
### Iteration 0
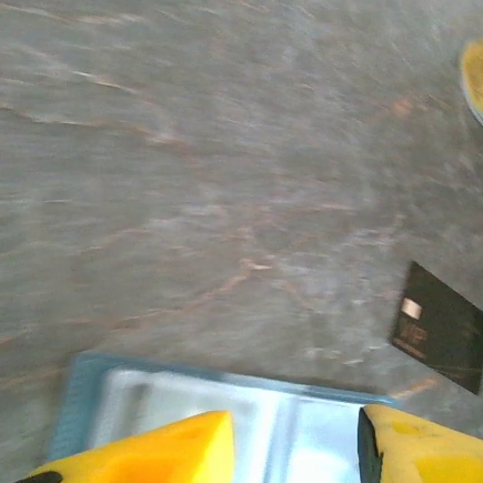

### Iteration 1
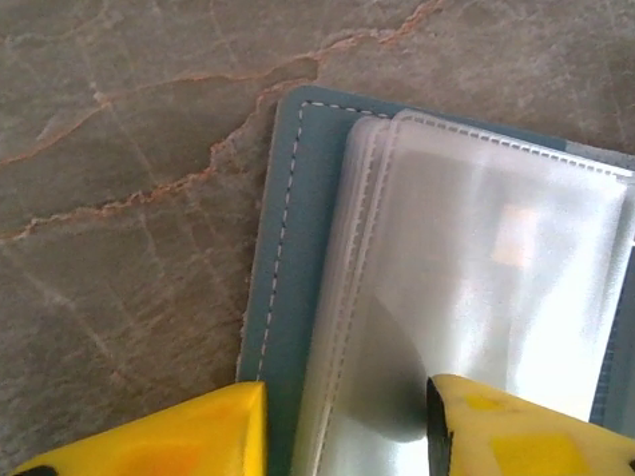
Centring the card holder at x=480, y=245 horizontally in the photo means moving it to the left.
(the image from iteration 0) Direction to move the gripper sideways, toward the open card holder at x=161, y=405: left.
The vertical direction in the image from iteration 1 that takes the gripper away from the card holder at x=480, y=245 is down.
